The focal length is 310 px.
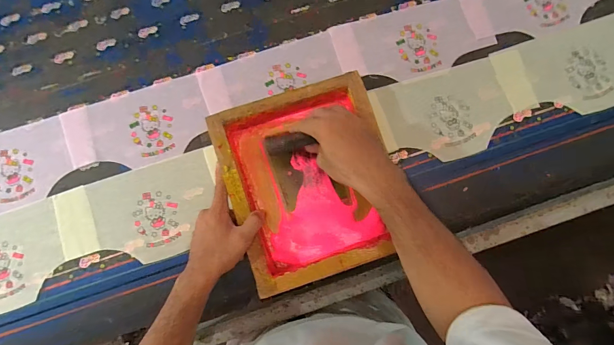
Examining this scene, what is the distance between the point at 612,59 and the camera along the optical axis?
55.7 cm

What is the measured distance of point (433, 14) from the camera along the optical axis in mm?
564

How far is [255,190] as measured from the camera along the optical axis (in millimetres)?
508

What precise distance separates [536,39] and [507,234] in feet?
1.170

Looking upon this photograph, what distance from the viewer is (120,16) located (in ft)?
1.846

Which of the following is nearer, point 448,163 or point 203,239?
point 203,239

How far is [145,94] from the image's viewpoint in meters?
0.536

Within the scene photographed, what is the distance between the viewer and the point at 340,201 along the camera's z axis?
51.3 centimetres

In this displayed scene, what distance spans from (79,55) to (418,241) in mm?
637

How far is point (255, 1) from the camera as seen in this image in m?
0.563

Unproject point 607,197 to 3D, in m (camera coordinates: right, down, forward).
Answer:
(0.523, 0.044, 0.536)

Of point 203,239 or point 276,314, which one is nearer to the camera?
point 203,239

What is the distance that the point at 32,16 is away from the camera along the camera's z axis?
0.565m

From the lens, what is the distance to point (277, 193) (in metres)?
0.508

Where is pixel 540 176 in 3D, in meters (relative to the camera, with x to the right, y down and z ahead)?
(0.419, 0.008, 0.551)

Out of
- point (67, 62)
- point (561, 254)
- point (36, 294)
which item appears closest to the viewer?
point (36, 294)

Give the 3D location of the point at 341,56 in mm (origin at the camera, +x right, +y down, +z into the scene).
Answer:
(61, -206, 546)

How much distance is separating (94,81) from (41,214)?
0.782 ft

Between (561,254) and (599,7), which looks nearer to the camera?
(599,7)

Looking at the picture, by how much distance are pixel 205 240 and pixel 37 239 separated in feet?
0.992

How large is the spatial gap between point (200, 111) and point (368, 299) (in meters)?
0.477

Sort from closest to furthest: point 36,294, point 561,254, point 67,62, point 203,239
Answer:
point 203,239 → point 36,294 → point 67,62 → point 561,254

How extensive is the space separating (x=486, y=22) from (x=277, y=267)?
57.9cm
